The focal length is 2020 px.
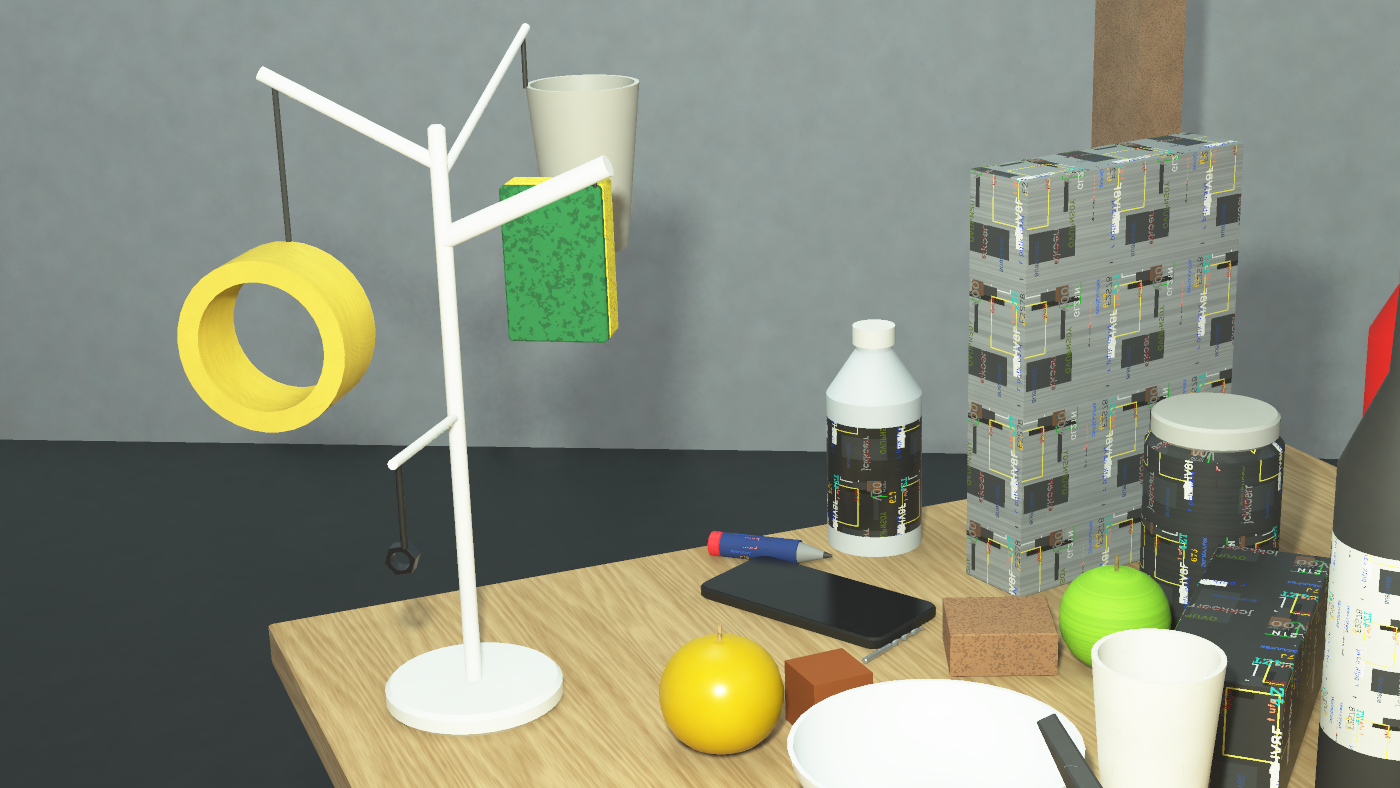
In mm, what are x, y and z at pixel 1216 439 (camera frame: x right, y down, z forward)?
(316, 28, 1237)

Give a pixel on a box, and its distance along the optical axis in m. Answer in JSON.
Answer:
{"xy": [1089, 341], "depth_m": 1.332}

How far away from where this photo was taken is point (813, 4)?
148.63 inches

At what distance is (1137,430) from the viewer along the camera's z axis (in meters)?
1.378

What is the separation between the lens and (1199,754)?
3.247ft

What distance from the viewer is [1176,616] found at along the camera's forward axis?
1277 millimetres

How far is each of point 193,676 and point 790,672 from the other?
2.129 m

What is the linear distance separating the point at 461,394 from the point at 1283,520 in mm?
648

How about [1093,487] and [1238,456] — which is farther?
[1093,487]

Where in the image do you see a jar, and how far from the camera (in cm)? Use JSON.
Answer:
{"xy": [1207, 486], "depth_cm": 124.3}

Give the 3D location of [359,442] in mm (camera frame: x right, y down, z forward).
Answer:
(-701, 100, 4162)

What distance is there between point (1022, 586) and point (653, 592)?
25.0 centimetres

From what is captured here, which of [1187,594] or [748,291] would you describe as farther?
[748,291]

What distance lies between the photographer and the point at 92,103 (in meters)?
4.015

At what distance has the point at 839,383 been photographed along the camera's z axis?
1418 millimetres

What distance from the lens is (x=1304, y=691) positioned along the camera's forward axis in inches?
44.58

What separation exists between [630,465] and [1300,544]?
8.603 feet

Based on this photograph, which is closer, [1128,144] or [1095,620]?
[1095,620]

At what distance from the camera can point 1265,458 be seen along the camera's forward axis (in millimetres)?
1243
